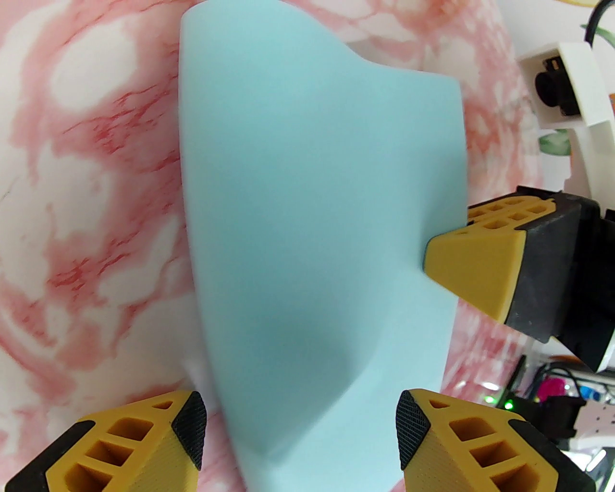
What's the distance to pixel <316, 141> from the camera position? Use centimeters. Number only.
9.1
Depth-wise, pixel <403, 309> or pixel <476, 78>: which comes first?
pixel <403, 309>
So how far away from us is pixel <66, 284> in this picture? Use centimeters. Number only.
6.9
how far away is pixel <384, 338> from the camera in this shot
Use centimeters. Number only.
12.0
